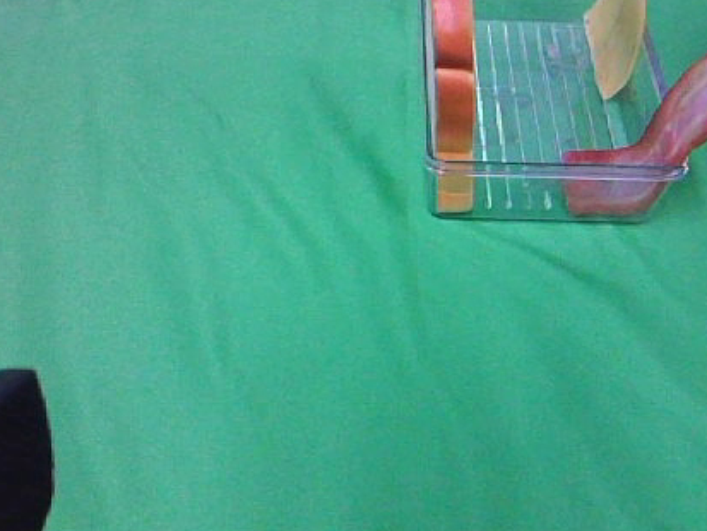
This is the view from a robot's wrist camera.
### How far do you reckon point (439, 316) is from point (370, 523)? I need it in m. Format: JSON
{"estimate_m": 0.106}

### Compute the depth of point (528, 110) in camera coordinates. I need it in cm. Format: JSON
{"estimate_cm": 50.5}

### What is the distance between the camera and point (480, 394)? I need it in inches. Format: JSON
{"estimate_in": 15.5}

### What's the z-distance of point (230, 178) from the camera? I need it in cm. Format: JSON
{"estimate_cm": 47.0}

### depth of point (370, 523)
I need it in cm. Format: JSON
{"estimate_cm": 35.9}

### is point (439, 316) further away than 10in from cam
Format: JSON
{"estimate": true}

